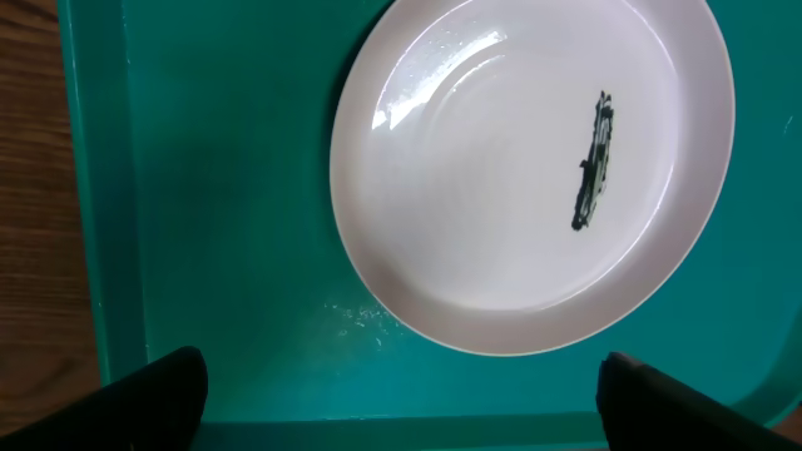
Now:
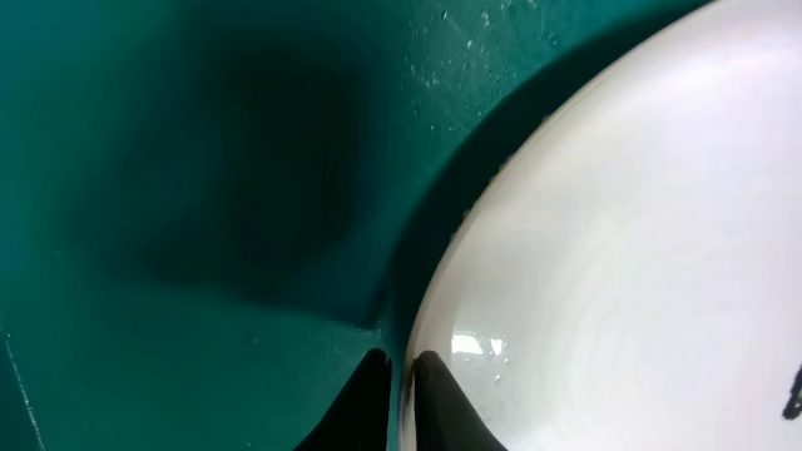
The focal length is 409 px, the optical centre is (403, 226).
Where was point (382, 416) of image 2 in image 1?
on the gripper
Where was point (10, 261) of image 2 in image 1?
[143, 67]
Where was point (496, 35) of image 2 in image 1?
out of view
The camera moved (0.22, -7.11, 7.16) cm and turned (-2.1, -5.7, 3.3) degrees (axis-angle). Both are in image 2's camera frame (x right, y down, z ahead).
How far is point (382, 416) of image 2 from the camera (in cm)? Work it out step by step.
In image 1: it moves with the camera, so can't triangulate
Depth by eye ≈ 7.6 cm
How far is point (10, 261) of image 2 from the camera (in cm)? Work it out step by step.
In image 1: (143, 67)
Lens distortion: small
With the camera's turn undone = (143, 67) rotated by (2.1, 5.7, -3.3) degrees = (185, 73)
Parallax in y = 73 - 261 = -188 px
Pixels from centre = 73 - 226 = -153 px
Depth = (focal length * move down - pixels from centre * move ahead) / parallax = (409 * (-7.11) - (-153) * 7.16) / (-188) = (-2907.99 - (-1095.48)) / (-188) = -1812.51 / (-188) = 9.6 cm
